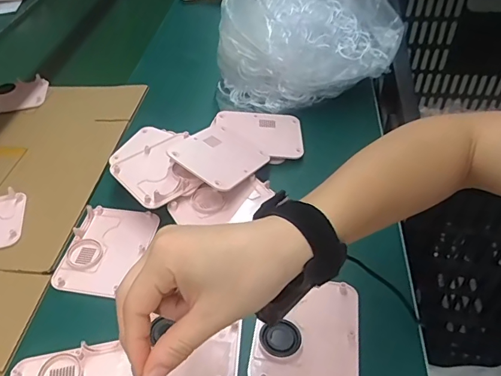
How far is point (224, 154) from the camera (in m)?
0.561
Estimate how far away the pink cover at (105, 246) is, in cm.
51.8
